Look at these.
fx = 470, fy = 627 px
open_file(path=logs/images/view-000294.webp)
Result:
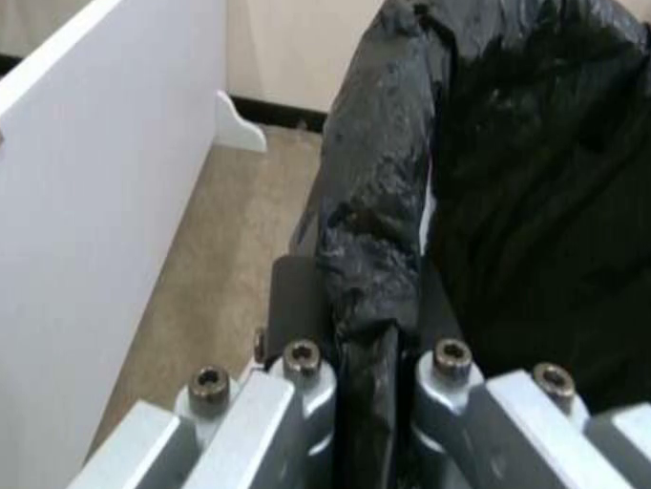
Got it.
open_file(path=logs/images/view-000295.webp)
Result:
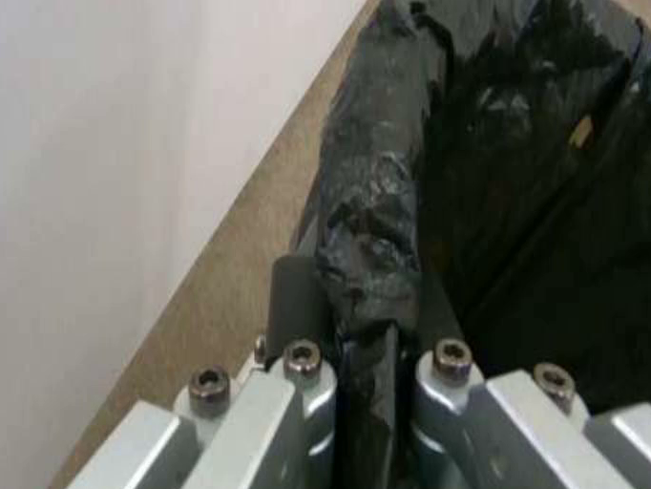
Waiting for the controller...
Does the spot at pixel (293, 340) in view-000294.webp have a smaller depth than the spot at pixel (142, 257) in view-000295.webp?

yes

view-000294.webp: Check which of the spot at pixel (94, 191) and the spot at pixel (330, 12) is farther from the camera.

the spot at pixel (330, 12)

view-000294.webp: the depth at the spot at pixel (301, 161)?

46.2 in

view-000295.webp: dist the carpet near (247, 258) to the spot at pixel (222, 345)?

3.5 in

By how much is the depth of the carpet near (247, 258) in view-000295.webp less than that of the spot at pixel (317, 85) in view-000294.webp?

25.5 in

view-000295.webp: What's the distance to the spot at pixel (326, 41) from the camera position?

26.1 in

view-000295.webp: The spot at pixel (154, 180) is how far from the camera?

14.6 in

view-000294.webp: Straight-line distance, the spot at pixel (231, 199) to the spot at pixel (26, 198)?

24.6 in

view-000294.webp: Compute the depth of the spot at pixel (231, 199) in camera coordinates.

40.8 in

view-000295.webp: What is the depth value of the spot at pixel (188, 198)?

17.7 in

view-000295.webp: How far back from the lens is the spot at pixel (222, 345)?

20.5 in

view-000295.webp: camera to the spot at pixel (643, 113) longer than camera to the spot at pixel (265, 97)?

no

